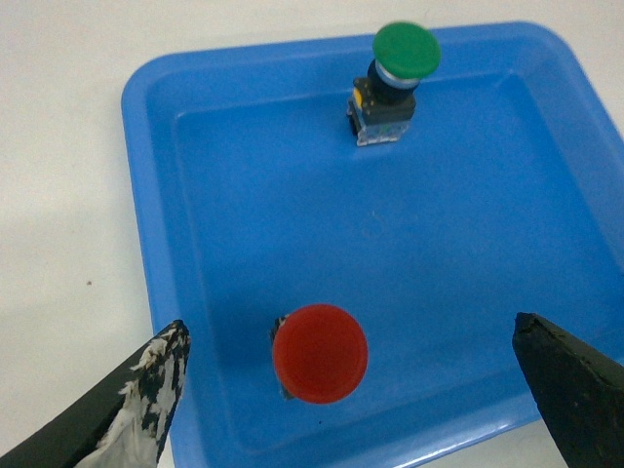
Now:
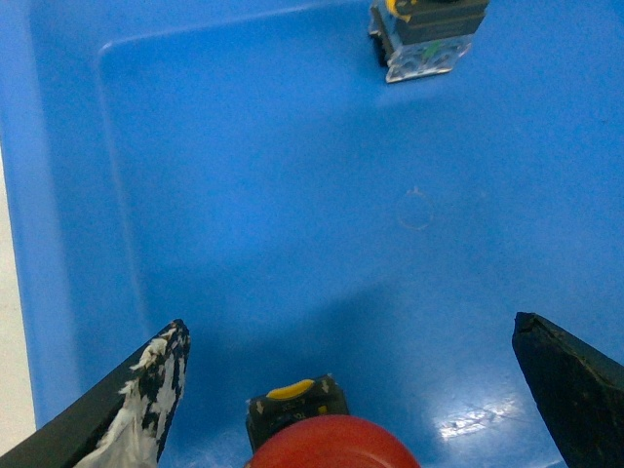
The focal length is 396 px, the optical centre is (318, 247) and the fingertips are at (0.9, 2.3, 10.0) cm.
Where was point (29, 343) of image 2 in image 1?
[152, 315]
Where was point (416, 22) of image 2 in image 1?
[374, 114]
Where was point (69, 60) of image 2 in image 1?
[162, 124]
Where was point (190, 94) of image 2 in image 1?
[231, 148]
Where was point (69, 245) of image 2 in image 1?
[169, 240]
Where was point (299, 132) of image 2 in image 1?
[300, 175]
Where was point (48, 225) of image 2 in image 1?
[159, 228]
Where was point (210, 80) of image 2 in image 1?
[244, 140]
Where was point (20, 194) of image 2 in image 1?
[143, 206]
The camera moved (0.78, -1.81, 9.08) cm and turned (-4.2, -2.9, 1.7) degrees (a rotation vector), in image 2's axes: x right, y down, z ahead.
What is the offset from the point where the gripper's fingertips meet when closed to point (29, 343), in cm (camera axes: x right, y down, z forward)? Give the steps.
Same point in image 1: (152, 315)
Lens distortion: small
With the camera's turn undone = (152, 315) rotated by (4.2, 2.9, -1.7) degrees = (178, 289)
Parallax in x = 178 - 29 = 149 px
Pixels from centre = 178 - 318 = -140 px
Depth = (focal length × move right - pixels from centre × move ahead) / parallax = (396 × 0.78 - (-140) × 9.08) / 149 = (308.88 - (-1271.2)) / 149 = 1580.08 / 149 = 10.6 cm
Right of the camera = (x - centre x) × depth / focal length = (29 - 318) × 10.6 / 396 = -7.7 cm
Down from the camera = (y - centre y) × depth / focal length = (343 - 247) × 10.6 / 396 = 2.6 cm
Offset = (right, down, depth) - fingertips = (-7.7, 2.6, 10.6) - (0.9, 2.3, 10.0) = (-8.6, 0.3, 0.6) cm
Between the fingers? no
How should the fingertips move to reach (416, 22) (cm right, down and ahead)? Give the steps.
Same point in image 1: (374, 114)
Lens distortion: small
With the camera's turn undone = (374, 114) rotated by (4.2, 2.9, -1.7) degrees = (392, 78)
Parallax in y = 78 - 22 = 56 px
Pixels from centre = 78 - 247 = -169 px
Depth = (focal length × move down - pixels from centre × move ahead) / parallax = (396 × (-1.81) - (-169) × 9.08) / 56 = (-716.76 - (-1534.52)) / 56 = 817.76 / 56 = 14.6 cm
Right of the camera ≈ 3.6 cm
Down from the camera ≈ -8.5 cm
Offset = (right, down, depth) - fingertips = (3.6, -8.5, 14.6) - (0.9, 2.3, 10.0) = (2.7, -10.8, 4.6) cm
Between the fingers? no
